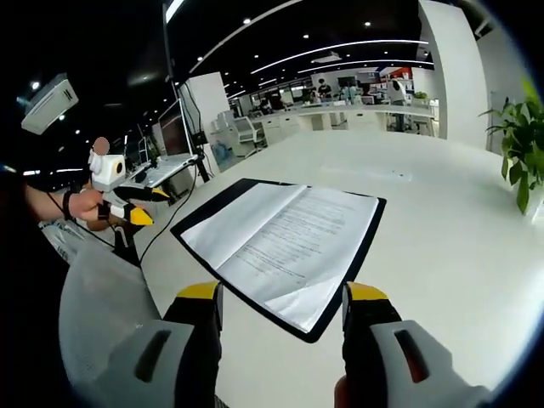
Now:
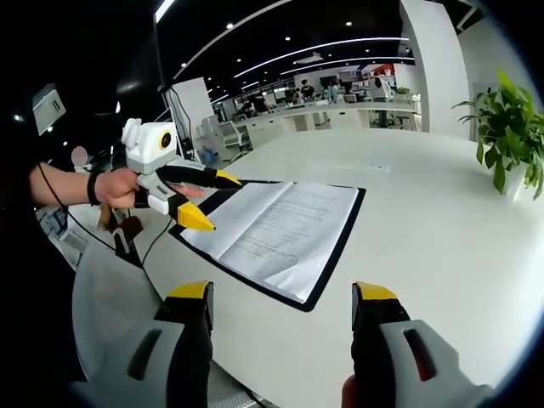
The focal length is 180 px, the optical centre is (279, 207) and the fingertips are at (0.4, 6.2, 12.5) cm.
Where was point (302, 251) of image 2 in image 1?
[311, 272]
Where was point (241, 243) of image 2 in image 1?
[243, 254]
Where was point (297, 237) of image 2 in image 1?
[307, 253]
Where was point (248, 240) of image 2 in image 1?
[251, 252]
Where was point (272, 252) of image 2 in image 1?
[277, 269]
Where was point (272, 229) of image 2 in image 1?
[279, 241]
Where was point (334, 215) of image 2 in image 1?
[350, 229]
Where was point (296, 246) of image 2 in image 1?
[305, 265]
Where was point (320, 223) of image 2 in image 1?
[334, 238]
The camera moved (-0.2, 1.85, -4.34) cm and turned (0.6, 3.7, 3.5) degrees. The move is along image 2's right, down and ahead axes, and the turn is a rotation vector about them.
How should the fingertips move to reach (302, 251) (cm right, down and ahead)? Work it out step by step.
In image 1: (311, 272)
Lens distortion: small
Corrected for the turn = (311, 272) rotated by (-0.6, -3.7, -3.5) degrees = (303, 272)
Parallax in y = 272 - 251 = 21 px
Pixels from centre = 272 - 207 = 65 px
Depth = (focal length * move down - pixels from centre * move ahead) / parallax = (180 * 1.85 - 65 * (-4.34)) / 21 = (333 - (-282.1)) / 21 = 615.1 / 21 = 29.3 cm
Right of the camera ~ 3.8 cm
Down from the camera ~ 7.4 cm
Offset = (right, down, depth) - fingertips = (3.8, 7.4, 29.3) - (0.4, 6.2, 12.5) = (3.4, 1.2, 16.8) cm
Would closing now pinch that exact spot? no
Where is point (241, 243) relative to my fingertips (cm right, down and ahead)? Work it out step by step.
In image 1: (243, 254)
Lens distortion: small
Corrected for the turn = (243, 254) rotated by (-0.6, -3.7, -3.5) degrees = (234, 259)
Parallax in y = 259 - 243 = 16 px
Pixels from centre = 259 - 207 = 52 px
Depth = (focal length * move down - pixels from centre * move ahead) / parallax = (180 * 1.85 - 52 * (-4.34)) / 16 = (333 - (-225.68)) / 16 = 558.68 / 16 = 34.9 cm
Right of the camera ~ -7.5 cm
Down from the camera ~ 7.1 cm
Offset = (right, down, depth) - fingertips = (-7.5, 7.1, 34.9) - (0.4, 6.2, 12.5) = (-7.9, 0.9, 22.4) cm
Would closing now pinch that exact spot? no
